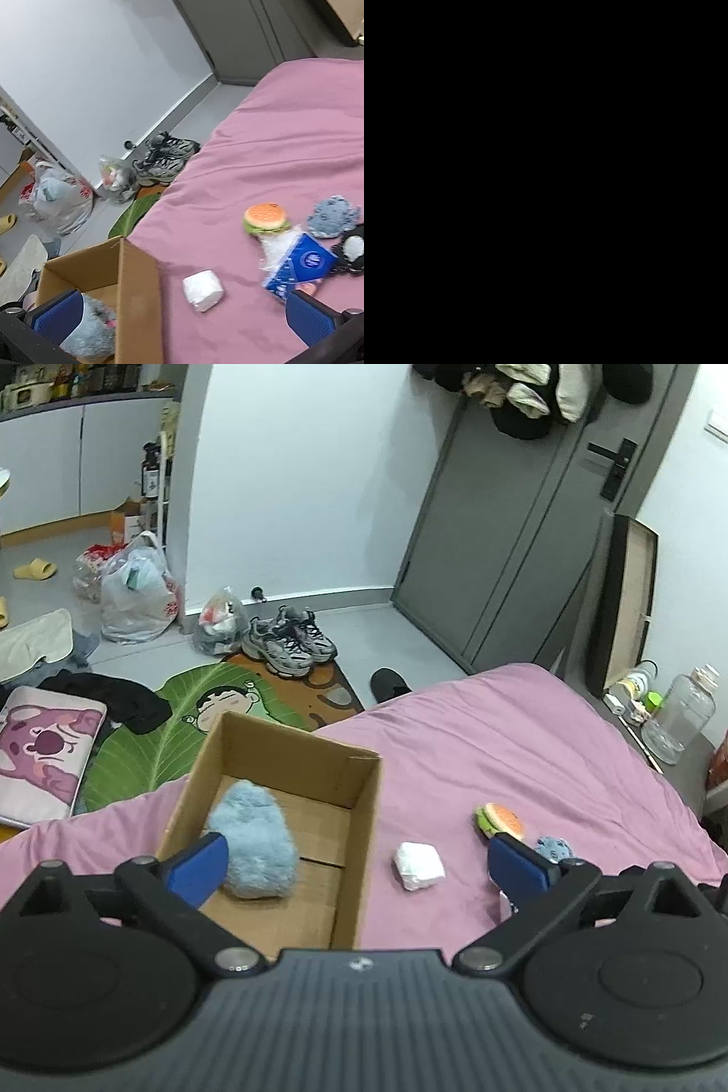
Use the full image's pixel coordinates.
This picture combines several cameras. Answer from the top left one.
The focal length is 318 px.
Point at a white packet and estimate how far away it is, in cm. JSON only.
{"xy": [203, 290], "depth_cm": 35.8}
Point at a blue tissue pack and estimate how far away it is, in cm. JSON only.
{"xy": [300, 266], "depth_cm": 29.6}
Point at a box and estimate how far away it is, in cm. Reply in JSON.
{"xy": [140, 275], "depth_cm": 37.3}
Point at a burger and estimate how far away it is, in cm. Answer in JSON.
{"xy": [264, 219], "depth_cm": 36.7}
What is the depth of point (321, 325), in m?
0.096
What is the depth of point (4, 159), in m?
2.063
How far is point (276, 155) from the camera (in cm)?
45.0
